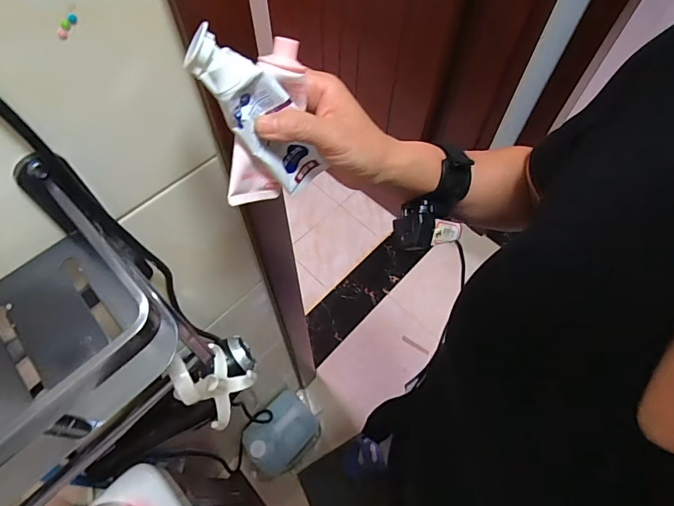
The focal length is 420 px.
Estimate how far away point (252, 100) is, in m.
0.28
